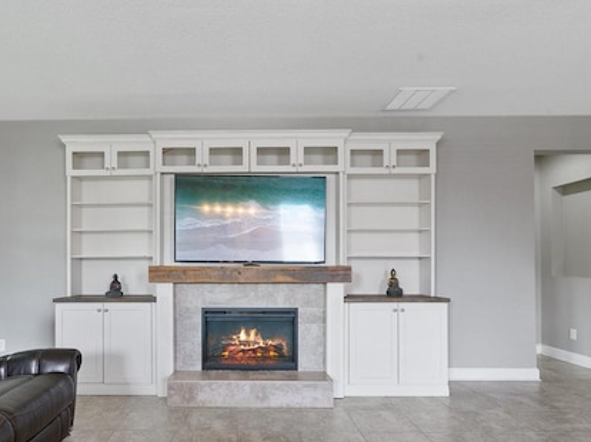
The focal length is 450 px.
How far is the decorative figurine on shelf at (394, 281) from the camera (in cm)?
437.9
